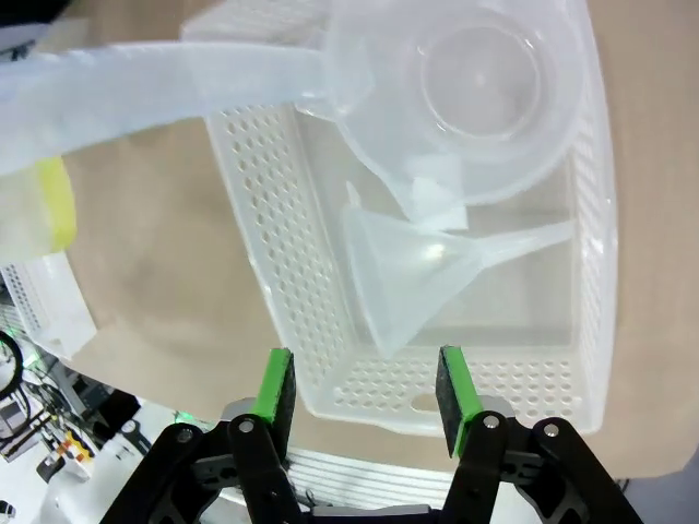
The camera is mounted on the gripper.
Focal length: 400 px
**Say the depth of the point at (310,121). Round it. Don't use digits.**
Twenty-eight centimetres.

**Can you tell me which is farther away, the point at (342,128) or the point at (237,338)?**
The point at (237,338).

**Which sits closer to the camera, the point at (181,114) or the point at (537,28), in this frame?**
The point at (181,114).

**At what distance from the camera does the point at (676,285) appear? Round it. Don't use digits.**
Twenty-two centimetres.

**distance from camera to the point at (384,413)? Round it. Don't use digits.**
Twenty-eight centimetres.

